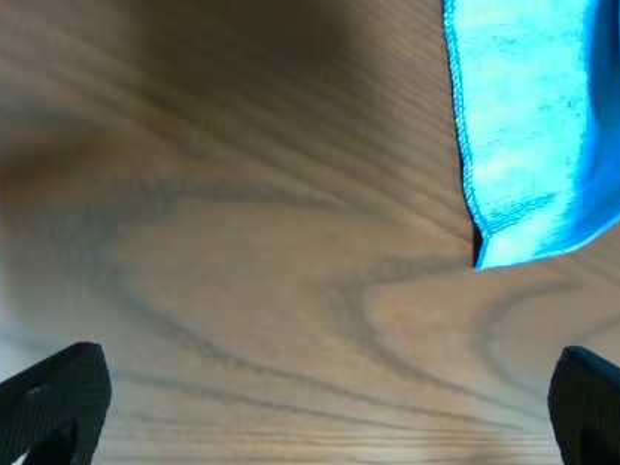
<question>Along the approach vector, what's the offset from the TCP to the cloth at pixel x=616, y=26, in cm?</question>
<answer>23.4</answer>
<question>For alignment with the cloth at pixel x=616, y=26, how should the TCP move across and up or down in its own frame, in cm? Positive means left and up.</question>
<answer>[-17.5, 3.8]</answer>
